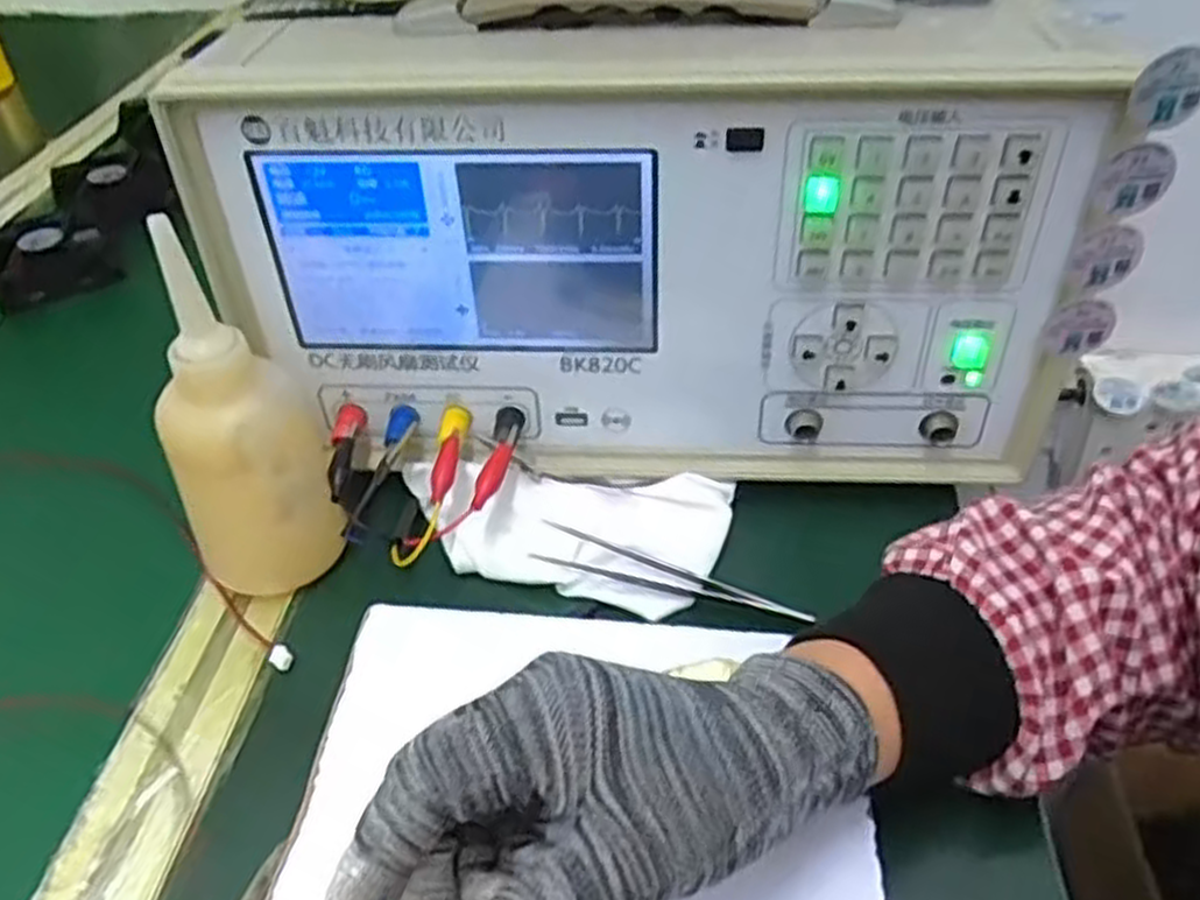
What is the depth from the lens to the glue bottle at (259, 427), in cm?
37.9
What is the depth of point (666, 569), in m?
0.39
